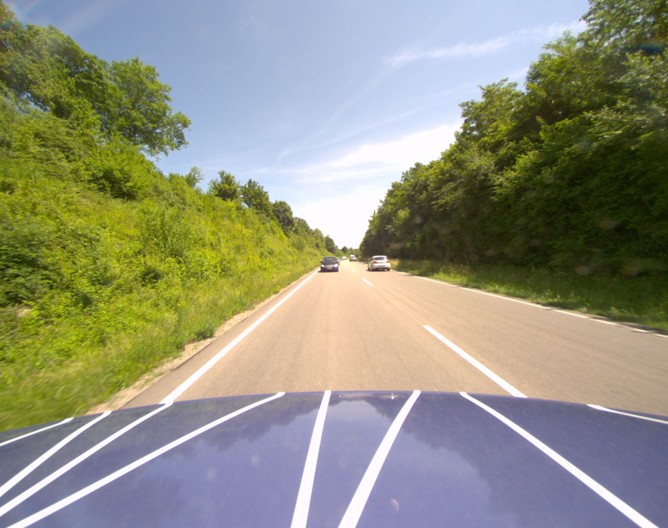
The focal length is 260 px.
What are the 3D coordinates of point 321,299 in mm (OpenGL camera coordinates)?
(-508, -1385, -10504)

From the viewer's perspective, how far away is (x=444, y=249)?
26392 mm

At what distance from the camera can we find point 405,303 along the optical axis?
9039mm

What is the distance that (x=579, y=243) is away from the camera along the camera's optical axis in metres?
12.1

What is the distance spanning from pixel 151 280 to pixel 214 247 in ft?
29.8

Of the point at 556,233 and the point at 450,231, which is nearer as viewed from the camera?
the point at 556,233

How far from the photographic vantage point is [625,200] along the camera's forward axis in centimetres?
971

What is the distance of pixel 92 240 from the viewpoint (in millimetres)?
8353

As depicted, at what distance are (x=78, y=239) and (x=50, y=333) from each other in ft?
12.8

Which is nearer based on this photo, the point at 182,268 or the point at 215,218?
the point at 182,268

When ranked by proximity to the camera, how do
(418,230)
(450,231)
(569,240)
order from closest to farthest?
(569,240) → (450,231) → (418,230)

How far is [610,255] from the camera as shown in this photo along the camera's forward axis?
11304 millimetres

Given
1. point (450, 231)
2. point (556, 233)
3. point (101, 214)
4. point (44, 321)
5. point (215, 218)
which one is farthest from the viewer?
point (215, 218)

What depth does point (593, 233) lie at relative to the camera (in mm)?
11265

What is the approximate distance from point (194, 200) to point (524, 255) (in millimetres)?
33151

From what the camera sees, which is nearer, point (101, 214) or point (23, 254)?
point (23, 254)

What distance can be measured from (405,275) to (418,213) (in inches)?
961

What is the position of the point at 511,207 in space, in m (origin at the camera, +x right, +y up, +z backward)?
(9.65, 3.08, -14.49)

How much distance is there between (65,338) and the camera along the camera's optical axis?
5.38 meters

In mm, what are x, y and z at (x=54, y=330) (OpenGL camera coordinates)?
(-6560, -1562, -6067)

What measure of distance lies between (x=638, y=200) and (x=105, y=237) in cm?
1844

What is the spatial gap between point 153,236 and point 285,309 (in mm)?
8804

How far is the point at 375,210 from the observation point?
7605 cm
